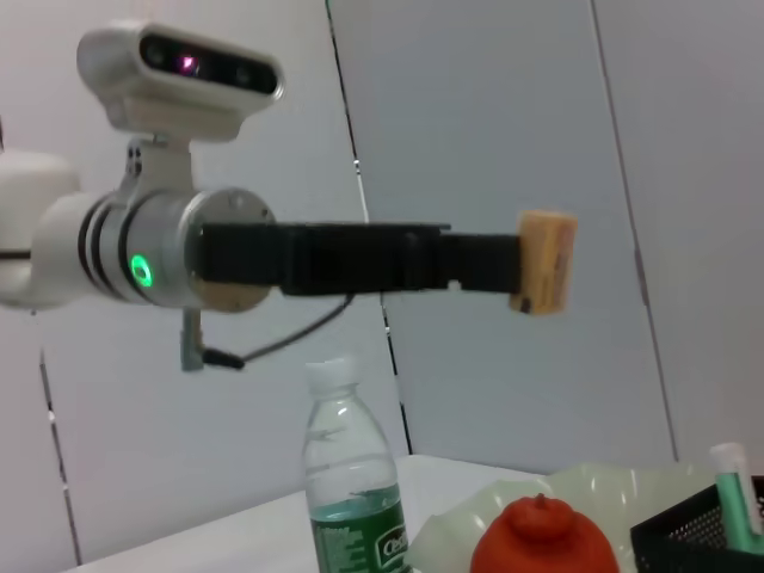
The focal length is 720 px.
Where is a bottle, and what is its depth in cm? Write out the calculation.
Pixel: (351, 476)
Endpoints: (306, 476), (393, 462)
Size in pixels = √((393 − 306)² + (476 − 462)²) = 88 px
Physical size ≈ 5.6 cm
Depth = focal length × physical size ÷ size in pixels = 720 × 5.6 ÷ 88 = 45.8 cm
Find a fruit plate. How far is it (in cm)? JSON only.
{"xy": [614, 496], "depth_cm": 51.9}
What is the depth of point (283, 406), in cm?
87.8
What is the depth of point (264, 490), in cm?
85.5
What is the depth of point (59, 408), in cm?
75.9
